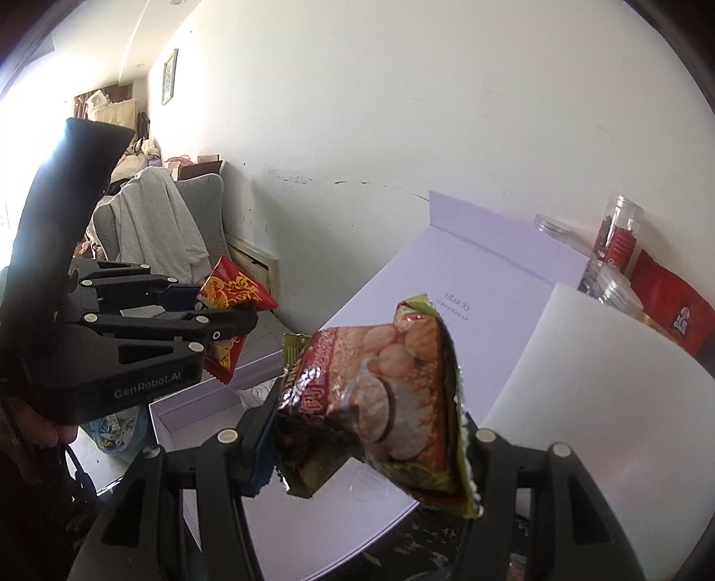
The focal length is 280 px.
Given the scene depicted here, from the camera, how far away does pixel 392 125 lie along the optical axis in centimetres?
42.3

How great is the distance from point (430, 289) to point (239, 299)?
0.731 feet

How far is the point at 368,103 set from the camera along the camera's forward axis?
16.85 inches

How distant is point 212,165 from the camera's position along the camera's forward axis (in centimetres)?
81.6

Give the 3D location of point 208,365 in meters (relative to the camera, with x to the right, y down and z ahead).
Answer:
(-0.097, 0.037, 0.162)

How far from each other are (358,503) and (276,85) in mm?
890

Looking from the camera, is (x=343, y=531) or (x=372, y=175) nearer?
(x=343, y=531)

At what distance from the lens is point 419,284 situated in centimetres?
32.5

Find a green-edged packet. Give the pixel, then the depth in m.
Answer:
(380, 393), 0.069 m

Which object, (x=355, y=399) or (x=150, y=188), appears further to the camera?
(x=150, y=188)

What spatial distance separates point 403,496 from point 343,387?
0.237 metres

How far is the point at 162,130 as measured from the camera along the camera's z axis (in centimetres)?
129.0

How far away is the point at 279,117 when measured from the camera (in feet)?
1.923

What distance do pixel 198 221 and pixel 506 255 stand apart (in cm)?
84.2

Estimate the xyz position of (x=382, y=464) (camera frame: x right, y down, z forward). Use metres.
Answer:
(0.007, 0.041, 0.064)

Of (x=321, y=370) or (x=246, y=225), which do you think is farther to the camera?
(x=246, y=225)

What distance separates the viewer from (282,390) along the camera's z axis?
8.3 centimetres

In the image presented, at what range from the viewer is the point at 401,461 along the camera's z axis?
62 millimetres
